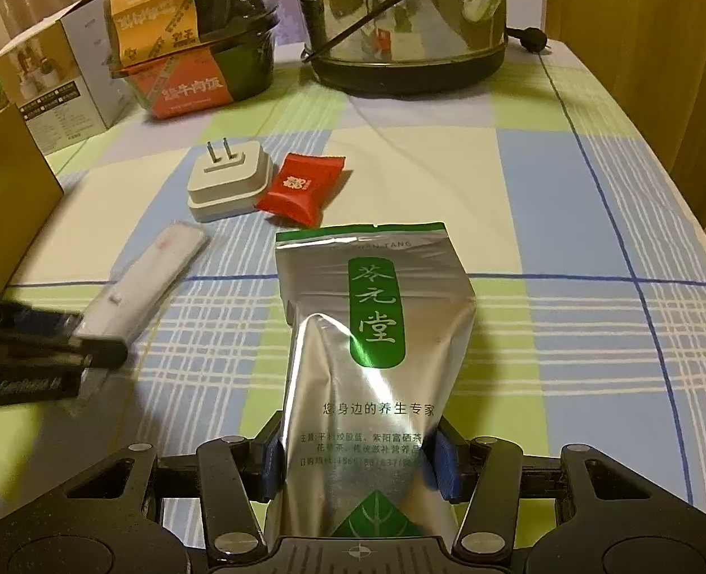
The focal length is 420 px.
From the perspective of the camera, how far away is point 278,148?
35.1cm

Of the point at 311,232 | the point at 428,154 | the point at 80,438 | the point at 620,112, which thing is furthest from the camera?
the point at 620,112

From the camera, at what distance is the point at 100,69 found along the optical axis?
43.3 cm

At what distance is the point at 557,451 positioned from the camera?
0.532 feet

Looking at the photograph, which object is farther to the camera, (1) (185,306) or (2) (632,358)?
(1) (185,306)

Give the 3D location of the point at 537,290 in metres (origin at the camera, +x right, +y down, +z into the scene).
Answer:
(0.103, 0.001, 0.220)

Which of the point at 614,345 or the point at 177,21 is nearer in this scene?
the point at 614,345

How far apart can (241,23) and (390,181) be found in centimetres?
23.5

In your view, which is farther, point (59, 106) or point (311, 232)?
point (59, 106)

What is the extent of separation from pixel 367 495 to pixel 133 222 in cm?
30.7

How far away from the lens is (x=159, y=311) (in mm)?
250

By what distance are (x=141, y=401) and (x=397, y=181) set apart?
0.22m

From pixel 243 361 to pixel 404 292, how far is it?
118mm

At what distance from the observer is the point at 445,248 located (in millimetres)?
156

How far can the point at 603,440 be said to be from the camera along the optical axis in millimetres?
161

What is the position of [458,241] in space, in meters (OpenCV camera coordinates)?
(0.064, -0.028, 0.252)

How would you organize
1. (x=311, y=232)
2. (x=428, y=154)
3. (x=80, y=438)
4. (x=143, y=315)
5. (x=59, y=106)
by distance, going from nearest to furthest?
(x=311, y=232)
(x=80, y=438)
(x=143, y=315)
(x=428, y=154)
(x=59, y=106)

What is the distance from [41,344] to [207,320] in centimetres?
10.2

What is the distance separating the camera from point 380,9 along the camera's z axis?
0.31 metres

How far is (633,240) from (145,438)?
319 millimetres

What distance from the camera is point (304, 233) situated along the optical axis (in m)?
0.17

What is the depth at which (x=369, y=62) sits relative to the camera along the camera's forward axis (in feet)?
1.19

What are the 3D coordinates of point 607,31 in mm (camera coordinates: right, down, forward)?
(365, -384, 450)
